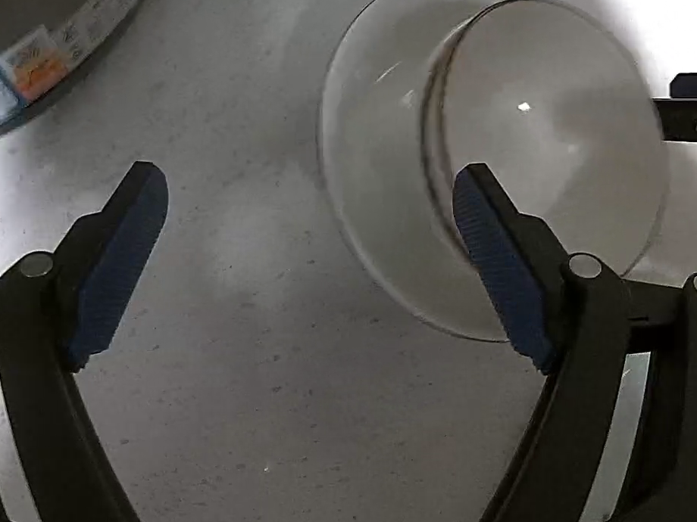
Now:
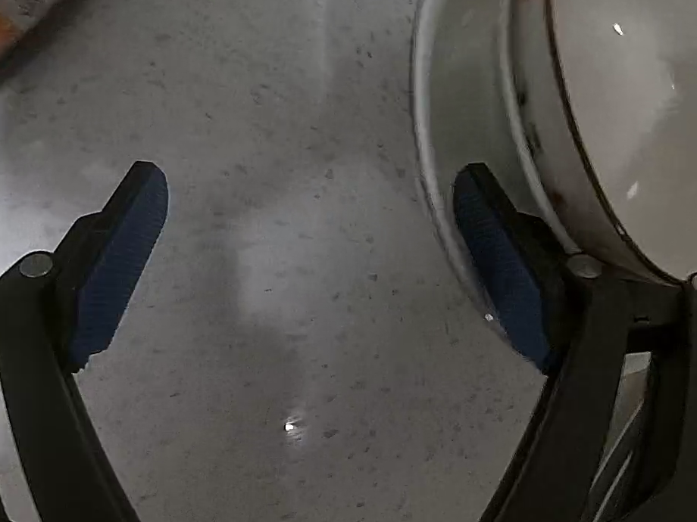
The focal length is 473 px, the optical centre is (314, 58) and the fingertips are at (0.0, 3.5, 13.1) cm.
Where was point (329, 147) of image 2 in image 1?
[292, 173]
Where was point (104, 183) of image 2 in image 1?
[112, 191]
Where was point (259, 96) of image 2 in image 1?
[231, 132]
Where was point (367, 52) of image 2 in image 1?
[314, 101]
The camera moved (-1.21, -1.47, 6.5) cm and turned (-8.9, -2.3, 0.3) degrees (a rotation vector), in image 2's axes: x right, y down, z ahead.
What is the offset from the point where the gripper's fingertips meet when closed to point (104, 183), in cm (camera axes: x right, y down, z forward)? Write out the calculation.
Same point in image 1: (112, 191)
Lens distortion: noticeable, but triangulation still works here
Corrected for the turn = (112, 191) rotated by (8.9, 2.3, -0.3) degrees = (140, 114)
Parallax in y = 114 - 183 = -69 px
Pixels from centre = 114 - 58 = 56 px
Depth = (focal length * move down - pixels from centre * move ahead) / parallax = (473 * (-1.47) - 56 * 6.5) / (-69) = (-695.31 - 364) / (-69) = -1059.31 / (-69) = 15.4 cm
Right of the camera ≈ -7.6 cm
Down from the camera ≈ 4.5 cm
From the fingertips = (right, down, depth) - fingertips = (-7.6, 4.5, 15.4) - (0.0, 3.5, 13.1) = (-7.6, 1.0, 2.3) cm
Is that point where the fingertips would close? no
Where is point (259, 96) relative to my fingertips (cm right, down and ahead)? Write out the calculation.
Same point in image 1: (231, 132)
Lens distortion: small
Corrected for the turn = (231, 132) rotated by (8.9, 2.3, -0.3) degrees = (252, 58)
Parallax in y = 58 - 96 = -38 px
Pixels from centre = 58 - 58 = 0 px
Depth = (focal length * move down - pixels from centre * move ahead) / parallax = (473 * (-1.47) - 0 * 6.5) / (-38) = (-695.31 - 0) / (-38) = -695.31 / (-38) = 18.3 cm
Right of the camera = (x - centre x) * depth / focal length = (259 - 314) * 18.3 / 473 = -2.1 cm
Down from the camera = (y - centre y) * depth / focal length = (96 - 58) * 18.3 / 473 = 1.5 cm
From the fingertips = (right, down, depth) - fingertips = (-2.1, 1.5, 18.3) - (0.0, 3.5, 13.1) = (-2.1, -2.0, 5.2) cm
Is that point where the fingertips would close? no
